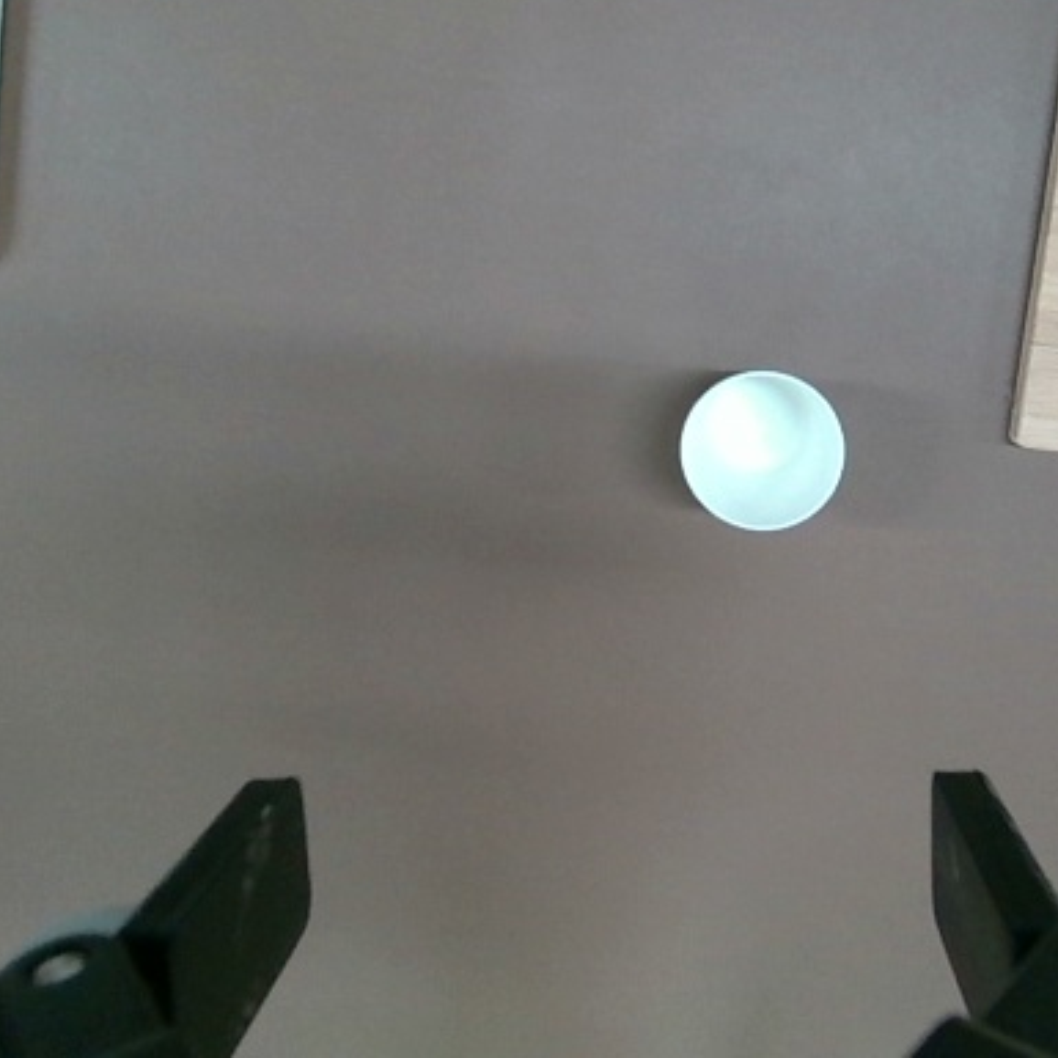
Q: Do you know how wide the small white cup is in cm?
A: It measures about 7.9cm.
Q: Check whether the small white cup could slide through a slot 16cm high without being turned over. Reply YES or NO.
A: YES
